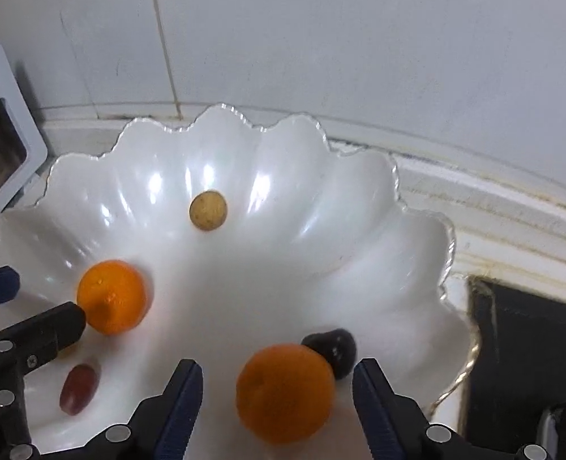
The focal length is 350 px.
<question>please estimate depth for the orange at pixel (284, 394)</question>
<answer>136 millimetres.</answer>
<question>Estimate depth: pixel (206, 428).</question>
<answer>160 millimetres.</answer>
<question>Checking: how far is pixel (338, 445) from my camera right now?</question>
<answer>137 millimetres.</answer>
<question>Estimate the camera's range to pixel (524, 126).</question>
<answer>192 millimetres.</answer>
